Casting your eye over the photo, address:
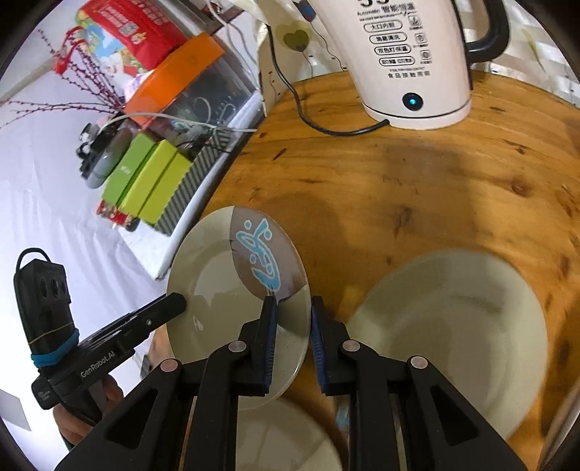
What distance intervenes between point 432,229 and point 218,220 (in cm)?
16.2

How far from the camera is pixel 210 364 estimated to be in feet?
0.21

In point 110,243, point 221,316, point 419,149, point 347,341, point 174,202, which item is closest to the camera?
point 347,341

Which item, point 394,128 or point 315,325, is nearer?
point 315,325

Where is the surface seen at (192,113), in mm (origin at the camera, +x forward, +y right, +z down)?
(376, -205, -278)

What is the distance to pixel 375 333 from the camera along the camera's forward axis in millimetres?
125

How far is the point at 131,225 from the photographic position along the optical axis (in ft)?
1.69

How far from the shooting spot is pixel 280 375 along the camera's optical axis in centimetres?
11.0

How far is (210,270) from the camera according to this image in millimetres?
165

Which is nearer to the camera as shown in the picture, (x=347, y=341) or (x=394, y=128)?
(x=347, y=341)

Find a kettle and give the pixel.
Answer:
[413,62]

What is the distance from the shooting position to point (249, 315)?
0.451 ft

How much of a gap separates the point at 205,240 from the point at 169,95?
0.36m

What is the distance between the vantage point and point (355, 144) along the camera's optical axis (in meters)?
0.21

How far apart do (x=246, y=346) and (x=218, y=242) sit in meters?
0.10

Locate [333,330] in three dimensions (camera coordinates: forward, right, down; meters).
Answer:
(0.089, 0.019, 0.036)

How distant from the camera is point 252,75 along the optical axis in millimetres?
414

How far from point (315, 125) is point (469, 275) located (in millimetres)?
232
